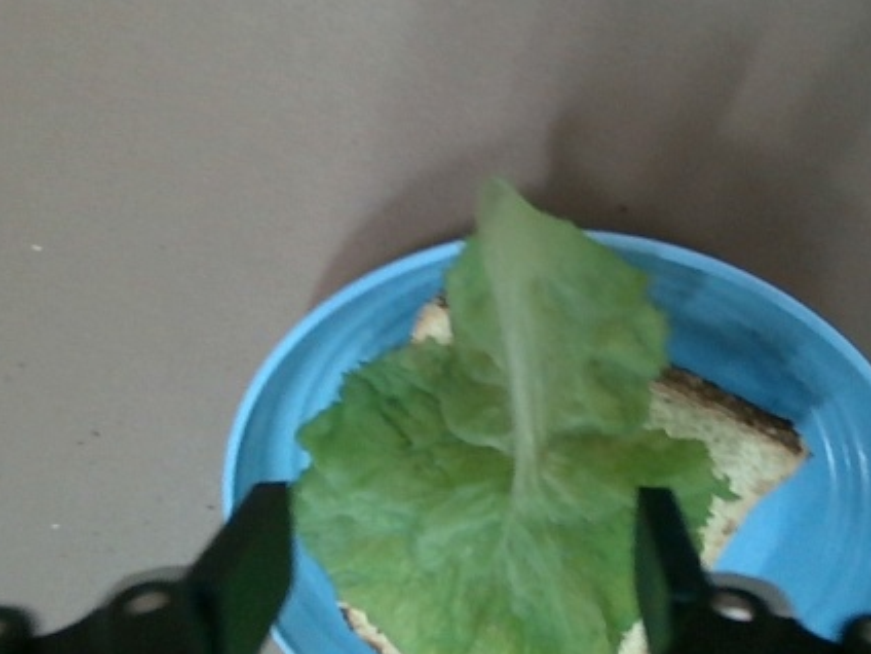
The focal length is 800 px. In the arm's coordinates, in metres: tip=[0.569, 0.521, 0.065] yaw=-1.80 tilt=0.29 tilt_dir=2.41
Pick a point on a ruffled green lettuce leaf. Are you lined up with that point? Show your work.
Ruffled green lettuce leaf: pixel (516, 498)
Going straight down, the gripper lands at: (471, 509)
Offset right in the image ≈ 0.010 m
Offset up in the image ≈ 0.004 m
Image right, in the arm's axes = (cos(yaw), sin(yaw)) = (cos(-1.80), sin(-1.80)) = (-0.227, -0.974)
Image up, in the arm's axes = (-sin(yaw), cos(yaw)) = (0.974, -0.227)
Move = offset right × image right + offset up × image up = 0.010 × (-0.227, -0.974) + 0.004 × (0.974, -0.227) = (0.002, -0.011) m
New position = tip + move = (0.569, 0.521) + (0.002, -0.011) = (0.571, 0.510) m
Length of the move = √(0.002² + (-0.011)²) = 0.011 m
Lined up (within 0.02 m)? 0.011 < 0.02, so yes
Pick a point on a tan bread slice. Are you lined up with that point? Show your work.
Tan bread slice: pixel (730, 445)
Going straight down, the gripper lands at: (471, 509)
Offset right in the image ≈ 0.062 m
Offset up in the image ≈ -0.019 m (measured in the arm's xy plane; from this camera angle, the point appears above the landing spot)
Image right, in the arm's axes = (cos(yaw), sin(yaw)) = (cos(-1.80), sin(-1.80)) = (-0.227, -0.974)
Image up, in the arm's axes = (-sin(yaw), cos(yaw)) = (0.974, -0.227)
Move = offset right × image right + offset up × image up = 0.062 × (-0.227, -0.974) + (-0.019) × (0.974, -0.227) = (-0.033, -0.056) m
New position = tip + move = (0.569, 0.521) + (-0.033, -0.056) = (0.536, 0.465) m
Length of the move = √((-0.033)² + (-0.056)²) = 0.065 m
Lined up (within 0.02 m)? 0.065 ≥ 0.02, so no
